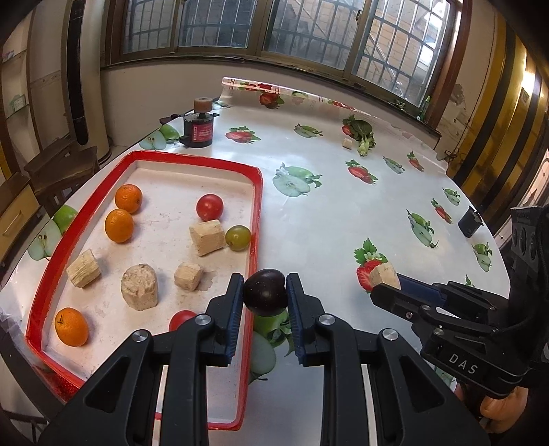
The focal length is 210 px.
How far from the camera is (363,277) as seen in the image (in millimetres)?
230

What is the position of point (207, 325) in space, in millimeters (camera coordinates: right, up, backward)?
(-22, -39, -74)

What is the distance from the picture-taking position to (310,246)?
0.25 meters

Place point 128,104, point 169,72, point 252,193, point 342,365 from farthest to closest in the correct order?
point 128,104
point 169,72
point 252,193
point 342,365

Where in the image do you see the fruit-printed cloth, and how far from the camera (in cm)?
(326, 223), 28.1 cm

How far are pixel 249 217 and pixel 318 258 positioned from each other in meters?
0.10

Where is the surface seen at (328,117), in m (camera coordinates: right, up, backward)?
(0.198, 0.332, -0.570)

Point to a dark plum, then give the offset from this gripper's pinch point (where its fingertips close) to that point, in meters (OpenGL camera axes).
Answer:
(265, 291), offset (0.001, 0.000, 0.023)

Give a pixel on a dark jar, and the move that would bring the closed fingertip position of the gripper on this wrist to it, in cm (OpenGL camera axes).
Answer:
[198,128], offset (-11.5, 20.5, -20.2)

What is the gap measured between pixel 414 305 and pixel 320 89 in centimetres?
136.6

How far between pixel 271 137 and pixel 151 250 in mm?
355

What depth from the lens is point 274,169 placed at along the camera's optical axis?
349 millimetres

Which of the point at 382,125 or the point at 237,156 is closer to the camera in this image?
the point at 237,156

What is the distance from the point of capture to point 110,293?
155 millimetres

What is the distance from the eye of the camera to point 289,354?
0.523 ft

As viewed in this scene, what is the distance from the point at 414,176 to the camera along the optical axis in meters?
0.50

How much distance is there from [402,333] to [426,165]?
685 mm

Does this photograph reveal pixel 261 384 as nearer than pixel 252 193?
Yes

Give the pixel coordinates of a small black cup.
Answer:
(469, 223)

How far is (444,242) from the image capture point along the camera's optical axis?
31.8 cm

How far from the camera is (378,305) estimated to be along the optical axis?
0.14 metres

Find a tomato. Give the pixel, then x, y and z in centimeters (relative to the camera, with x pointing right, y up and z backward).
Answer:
(209, 207), at (-5.9, 2.0, -22.5)

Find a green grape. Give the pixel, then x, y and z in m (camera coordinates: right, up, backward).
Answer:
(237,237), at (-0.026, -0.013, -0.211)
